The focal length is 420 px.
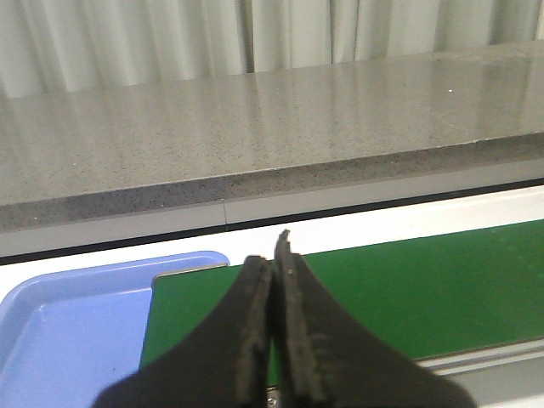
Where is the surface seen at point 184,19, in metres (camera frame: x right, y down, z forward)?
(-0.212, -0.407, 1.022)

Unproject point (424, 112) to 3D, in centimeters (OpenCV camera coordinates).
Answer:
(26.7, -13.1, 74.0)

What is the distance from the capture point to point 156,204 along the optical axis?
581mm

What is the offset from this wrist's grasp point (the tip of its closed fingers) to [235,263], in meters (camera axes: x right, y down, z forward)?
(-0.048, 0.067, 0.432)

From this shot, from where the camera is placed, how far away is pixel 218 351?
2.61 inches

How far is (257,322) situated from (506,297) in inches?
14.01

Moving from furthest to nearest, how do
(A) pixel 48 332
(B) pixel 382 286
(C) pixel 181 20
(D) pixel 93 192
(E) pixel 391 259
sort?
1. (C) pixel 181 20
2. (D) pixel 93 192
3. (A) pixel 48 332
4. (E) pixel 391 259
5. (B) pixel 382 286

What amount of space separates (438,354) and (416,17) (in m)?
1.01

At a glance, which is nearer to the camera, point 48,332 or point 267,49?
point 48,332

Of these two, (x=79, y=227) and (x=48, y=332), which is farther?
(x=79, y=227)

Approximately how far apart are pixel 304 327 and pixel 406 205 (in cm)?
60.9

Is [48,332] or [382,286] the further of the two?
[48,332]

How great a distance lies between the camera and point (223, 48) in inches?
42.21

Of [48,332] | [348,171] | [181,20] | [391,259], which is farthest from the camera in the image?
[181,20]

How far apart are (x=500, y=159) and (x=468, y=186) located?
0.06 metres

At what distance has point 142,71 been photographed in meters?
1.07

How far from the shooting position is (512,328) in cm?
33.3

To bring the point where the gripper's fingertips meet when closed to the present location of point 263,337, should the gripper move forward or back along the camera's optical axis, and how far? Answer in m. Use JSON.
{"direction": "back", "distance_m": 0.041}

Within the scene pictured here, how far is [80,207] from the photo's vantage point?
1.852 feet

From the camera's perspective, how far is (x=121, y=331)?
0.46m

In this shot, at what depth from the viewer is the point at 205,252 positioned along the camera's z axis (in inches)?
20.57

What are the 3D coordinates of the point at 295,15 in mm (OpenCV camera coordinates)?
(57, -427, 1050)

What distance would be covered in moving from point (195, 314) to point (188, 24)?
83.6 cm

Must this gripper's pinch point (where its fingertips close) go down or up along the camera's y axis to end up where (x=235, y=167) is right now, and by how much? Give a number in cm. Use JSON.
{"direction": "up", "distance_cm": 6.0}

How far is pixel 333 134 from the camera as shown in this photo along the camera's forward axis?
0.68 metres

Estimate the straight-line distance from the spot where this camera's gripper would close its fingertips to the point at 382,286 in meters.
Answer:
0.30

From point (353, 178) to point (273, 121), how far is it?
221mm
